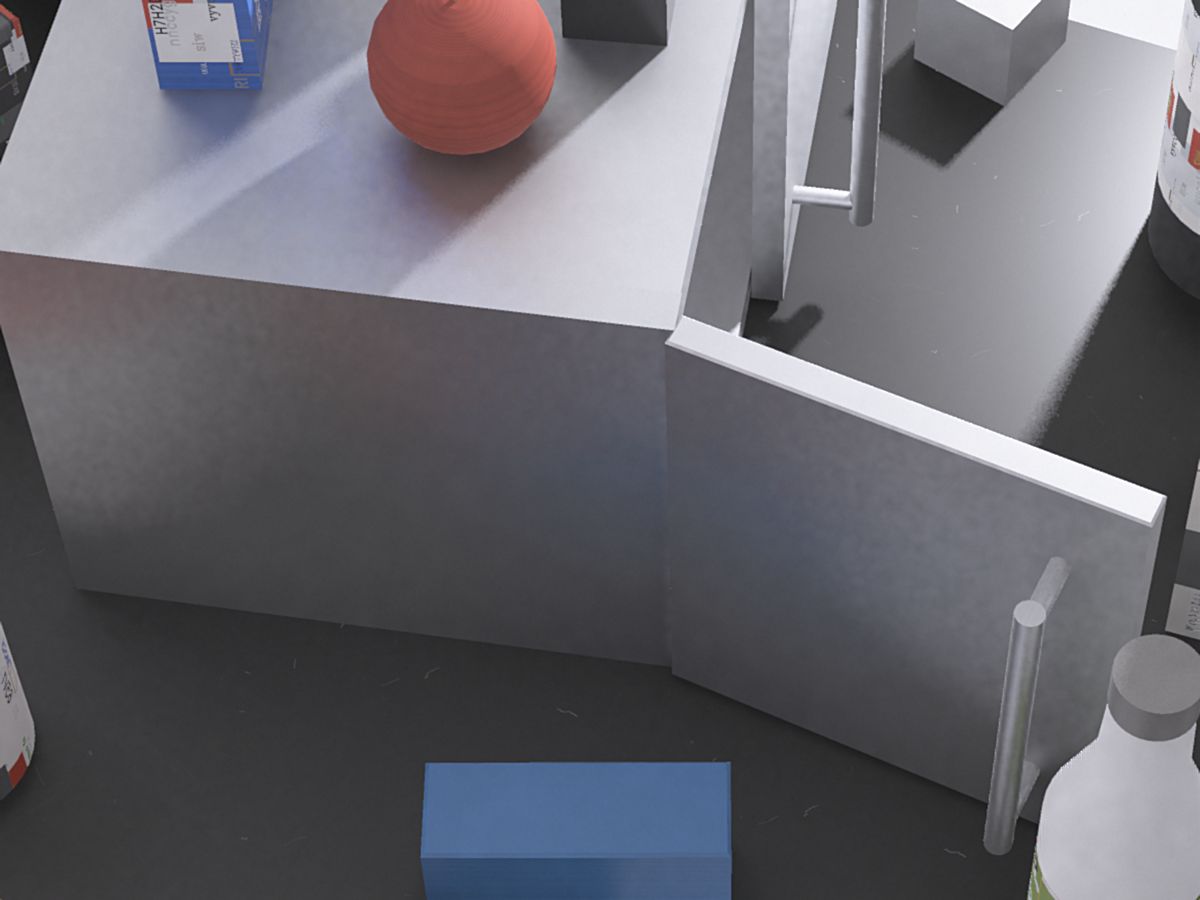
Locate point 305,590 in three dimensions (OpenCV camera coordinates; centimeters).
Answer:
(-12.0, 5.7, 131.6)

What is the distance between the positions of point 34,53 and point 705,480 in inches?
19.61

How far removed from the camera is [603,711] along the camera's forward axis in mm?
1302

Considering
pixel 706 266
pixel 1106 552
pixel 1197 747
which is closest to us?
pixel 1106 552

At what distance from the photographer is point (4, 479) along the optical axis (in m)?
1.380

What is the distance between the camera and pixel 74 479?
127.9cm

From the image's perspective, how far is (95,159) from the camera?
119.2 centimetres

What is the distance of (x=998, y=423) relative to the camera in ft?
4.533

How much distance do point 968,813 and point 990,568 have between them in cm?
16.1

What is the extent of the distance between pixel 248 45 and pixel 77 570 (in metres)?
0.260

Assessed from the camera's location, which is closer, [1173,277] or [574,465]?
[574,465]

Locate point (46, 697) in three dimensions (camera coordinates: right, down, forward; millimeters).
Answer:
(-225, 101, 1314)

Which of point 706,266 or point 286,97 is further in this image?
point 706,266

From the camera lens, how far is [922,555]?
115.9 centimetres

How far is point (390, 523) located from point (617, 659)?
0.385 ft

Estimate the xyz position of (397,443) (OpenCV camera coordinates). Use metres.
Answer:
(-0.076, -0.002, 1.221)

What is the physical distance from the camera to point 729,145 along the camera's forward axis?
1457 millimetres

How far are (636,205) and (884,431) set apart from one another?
13.2cm

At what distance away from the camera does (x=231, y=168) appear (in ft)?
3.895

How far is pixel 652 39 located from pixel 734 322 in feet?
0.692

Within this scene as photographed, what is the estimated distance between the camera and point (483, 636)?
1320mm

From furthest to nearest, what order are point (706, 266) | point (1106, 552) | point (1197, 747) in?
point (706, 266)
point (1197, 747)
point (1106, 552)
